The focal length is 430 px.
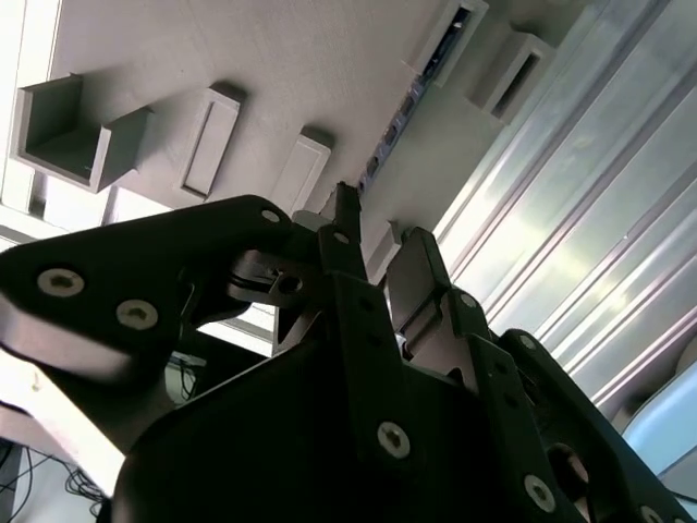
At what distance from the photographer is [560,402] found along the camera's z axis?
0.336ft

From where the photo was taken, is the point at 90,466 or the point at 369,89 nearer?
the point at 90,466

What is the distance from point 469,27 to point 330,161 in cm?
8.9

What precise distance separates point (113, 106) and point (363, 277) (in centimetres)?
18.0

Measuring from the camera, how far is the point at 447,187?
232mm

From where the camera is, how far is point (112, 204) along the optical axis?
0.809 ft

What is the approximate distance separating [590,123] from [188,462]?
0.790 feet

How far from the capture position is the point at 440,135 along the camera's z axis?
8.56 inches

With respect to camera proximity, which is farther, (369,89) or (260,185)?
(260,185)

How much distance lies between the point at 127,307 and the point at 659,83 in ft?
0.836

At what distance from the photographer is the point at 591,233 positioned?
0.828 ft

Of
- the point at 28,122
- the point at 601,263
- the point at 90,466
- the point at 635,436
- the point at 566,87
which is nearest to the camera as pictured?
the point at 90,466

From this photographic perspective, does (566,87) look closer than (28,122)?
No

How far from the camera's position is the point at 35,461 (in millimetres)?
1488

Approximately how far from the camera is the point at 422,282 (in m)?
0.132

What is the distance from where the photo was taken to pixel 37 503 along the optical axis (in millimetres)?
1606

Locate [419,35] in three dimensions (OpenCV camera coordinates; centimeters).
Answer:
(3.3, -10.2, 19.5)

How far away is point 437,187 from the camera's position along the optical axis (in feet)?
0.761

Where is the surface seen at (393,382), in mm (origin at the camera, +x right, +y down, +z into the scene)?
(8, 21, 74)

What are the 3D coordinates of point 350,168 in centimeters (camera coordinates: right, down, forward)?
(0.2, -4.8, 22.6)

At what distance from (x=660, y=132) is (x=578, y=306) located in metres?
0.113

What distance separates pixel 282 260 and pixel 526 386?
6.8 cm

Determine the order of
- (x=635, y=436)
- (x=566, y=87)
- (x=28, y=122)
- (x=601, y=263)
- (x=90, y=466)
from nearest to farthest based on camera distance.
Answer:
(x=90, y=466), (x=28, y=122), (x=566, y=87), (x=601, y=263), (x=635, y=436)
